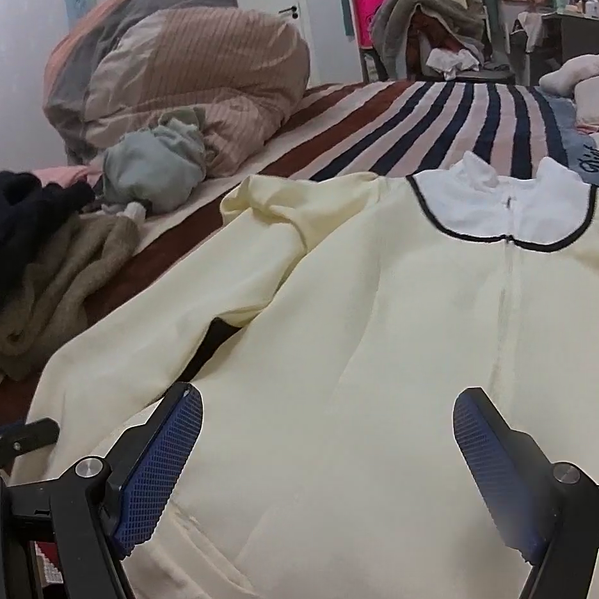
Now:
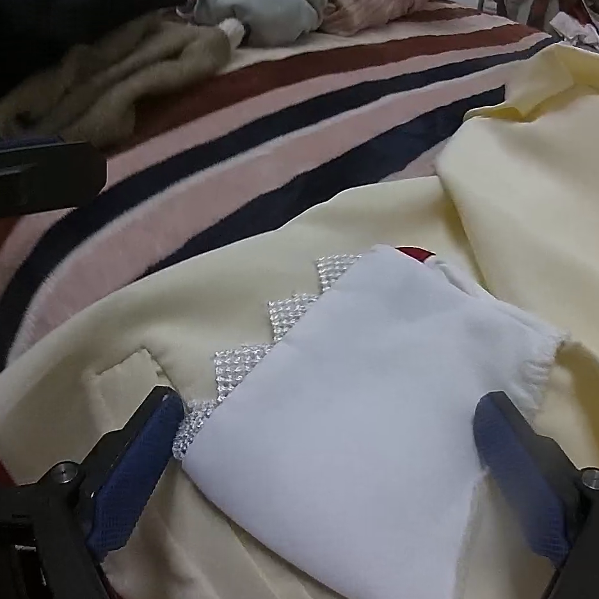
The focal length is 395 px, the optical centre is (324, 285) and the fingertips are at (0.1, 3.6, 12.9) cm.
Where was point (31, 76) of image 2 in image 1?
[6, 304]
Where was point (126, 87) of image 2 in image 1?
[72, 296]
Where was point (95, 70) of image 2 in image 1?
[46, 282]
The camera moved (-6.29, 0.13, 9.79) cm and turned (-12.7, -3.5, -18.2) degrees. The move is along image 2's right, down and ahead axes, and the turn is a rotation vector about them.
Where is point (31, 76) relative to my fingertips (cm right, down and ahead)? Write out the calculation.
Same point in image 1: (6, 304)
Lens distortion: too large to triangulate
Depth ≈ 16.1 cm
Right of the camera ≈ -17.5 cm
Down from the camera ≈ -12.5 cm
From the fingertips = (right, down, depth) - fingertips = (-17.5, -12.5, 16.1) - (0.1, 3.6, 12.9) = (-17.6, -16.1, 3.2) cm
Is that point where the fingertips would close? no
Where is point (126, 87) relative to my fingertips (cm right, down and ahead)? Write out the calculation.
Same point in image 1: (72, 296)
Lens distortion: too large to triangulate
Depth ≈ 21.9 cm
Right of the camera ≈ -13.5 cm
Down from the camera ≈ -13.4 cm
From the fingertips = (right, down, depth) - fingertips = (-13.5, -13.4, 21.9) - (0.1, 3.6, 12.9) = (-13.6, -17.0, 9.0) cm
Is that point where the fingertips would close? no
